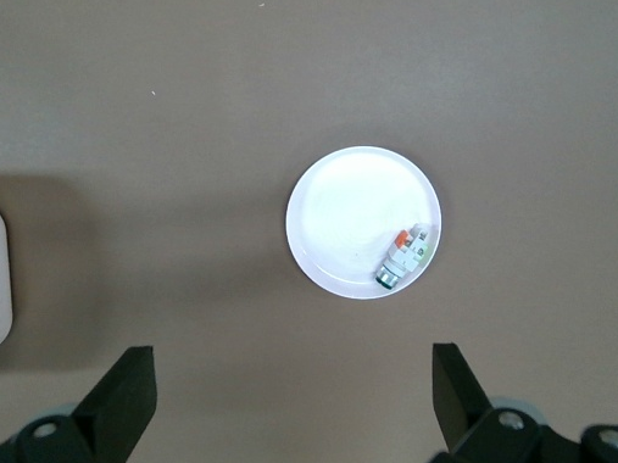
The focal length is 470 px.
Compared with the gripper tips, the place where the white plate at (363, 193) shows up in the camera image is higher.
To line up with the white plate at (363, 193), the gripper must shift right.
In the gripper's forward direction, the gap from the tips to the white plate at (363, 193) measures 41.0 centimeters.
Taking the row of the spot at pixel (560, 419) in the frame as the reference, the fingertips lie above it.
